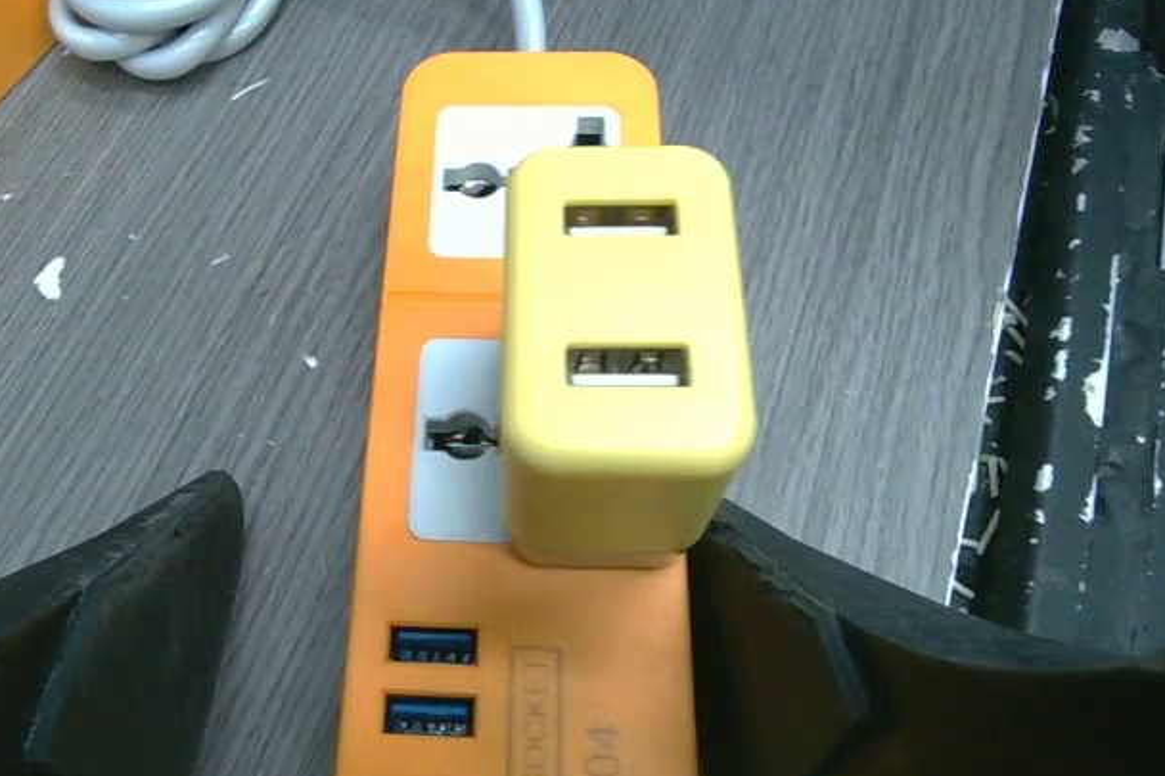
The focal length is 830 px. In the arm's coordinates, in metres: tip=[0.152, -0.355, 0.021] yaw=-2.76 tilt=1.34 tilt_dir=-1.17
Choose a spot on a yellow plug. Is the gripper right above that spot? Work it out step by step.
Yellow plug: pixel (625, 410)
Where the gripper would land: (451, 495)
Gap right in the picture ≈ 0.022 m
Gap up in the picture ≈ -0.016 m, ignoring height (the point only appears above the landing spot because of the viewpoint)
Picture right, in the arm's axes = (cos(yaw), sin(yaw)) = (cos(-2.76), sin(-2.76)) = (-0.928, -0.372)
Picture up, in the arm's axes = (-sin(yaw), cos(yaw)) = (0.372, -0.928)
Move = gap right × picture right + gap up × picture up = 0.022 × (-0.928, -0.372) + (-0.016) × (0.372, -0.928) = (-0.026, 0.007) m
New position = tip + move = (0.152, -0.355) + (-0.026, 0.007) = (0.126, -0.348) m
Distance to move = √((-0.026)² + 0.007²) = 0.027 m
Lined up (within 0.02 m)? 0.027 ≥ 0.02, so no
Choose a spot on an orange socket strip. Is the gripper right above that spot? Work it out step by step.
Orange socket strip: pixel (518, 736)
Where the gripper would land: (451, 495)
Gap right in the picture ≈ 0.011 m
Gap up in the picture ≈ -0.043 m
Picture right, in the arm's axes = (cos(yaw), sin(yaw)) = (cos(-2.76), sin(-2.76)) = (-0.928, -0.372)
Picture up, in the arm's axes = (-sin(yaw), cos(yaw)) = (0.372, -0.928)
Move = gap right × picture right + gap up × picture up = 0.011 × (-0.928, -0.372) + (-0.043) × (0.372, -0.928) = (-0.026, 0.036) m
New position = tip + move = (0.152, -0.355) + (-0.026, 0.036) = (0.126, -0.319) m
Distance to move = √((-0.026)² + 0.036²) = 0.044 m
Lined up (within 0.02 m)? 0.044 ≥ 0.02, so no
